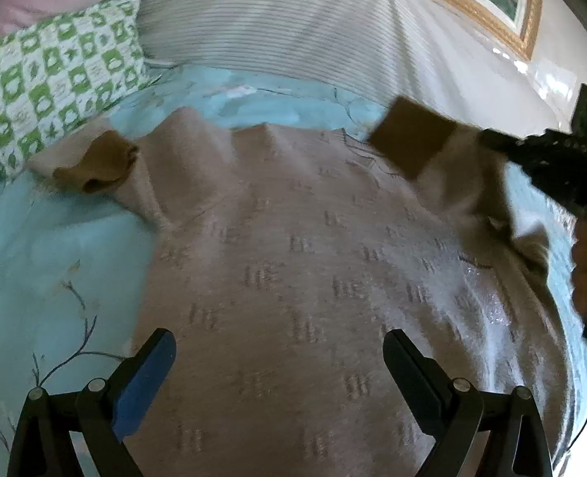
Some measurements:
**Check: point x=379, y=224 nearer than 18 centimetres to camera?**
No

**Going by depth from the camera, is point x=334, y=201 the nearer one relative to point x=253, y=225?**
No

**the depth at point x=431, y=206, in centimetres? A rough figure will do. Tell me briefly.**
The depth at point x=431, y=206 is 31 centimetres.

